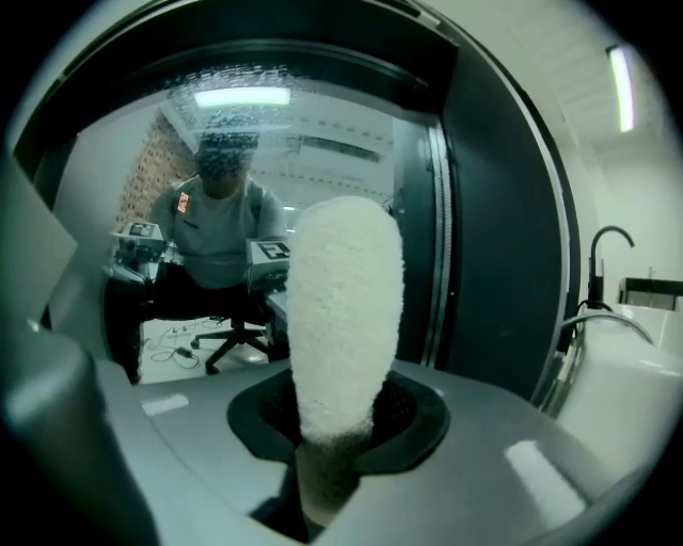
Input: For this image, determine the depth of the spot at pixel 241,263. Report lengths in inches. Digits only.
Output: 17.9
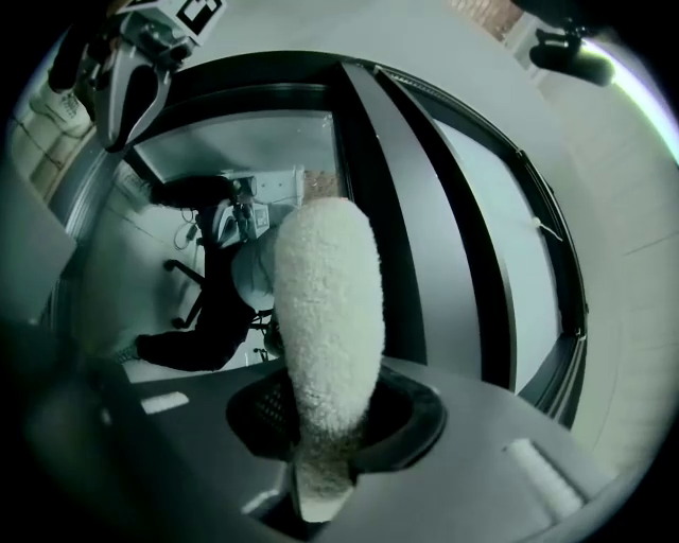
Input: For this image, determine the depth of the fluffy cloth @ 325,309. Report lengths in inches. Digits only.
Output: 2.3
